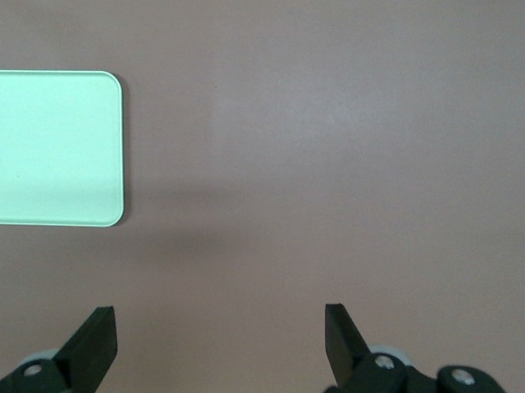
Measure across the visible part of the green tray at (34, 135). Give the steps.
Real size ≈ 26.7 cm
Opposite edges: (35, 71), (35, 224)
Size in pixels = 224 − 71 = 153 px
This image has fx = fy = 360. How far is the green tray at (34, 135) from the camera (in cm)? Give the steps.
Distance = focal length × real size ÷ size in pixels = 360 × 26.7 ÷ 153 = 62.8 cm
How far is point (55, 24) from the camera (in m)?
0.595
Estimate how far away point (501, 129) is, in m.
0.585
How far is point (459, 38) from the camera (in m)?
0.572
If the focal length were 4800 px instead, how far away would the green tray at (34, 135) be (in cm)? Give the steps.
Distance = focal length × real size ÷ size in pixels = 4800 × 26.7 ÷ 153 = 837.6 cm
